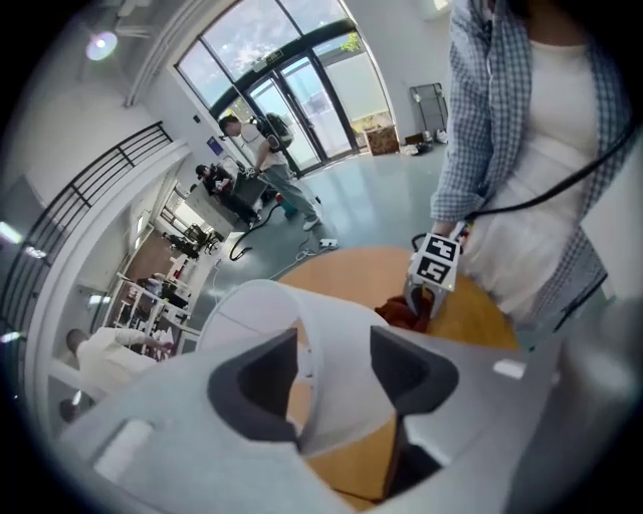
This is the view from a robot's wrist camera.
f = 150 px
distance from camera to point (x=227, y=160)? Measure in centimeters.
269
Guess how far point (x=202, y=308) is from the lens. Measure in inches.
88
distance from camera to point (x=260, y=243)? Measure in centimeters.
243
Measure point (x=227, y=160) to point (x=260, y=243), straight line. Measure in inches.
88
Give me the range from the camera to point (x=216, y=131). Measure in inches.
88
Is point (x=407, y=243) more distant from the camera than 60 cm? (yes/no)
yes
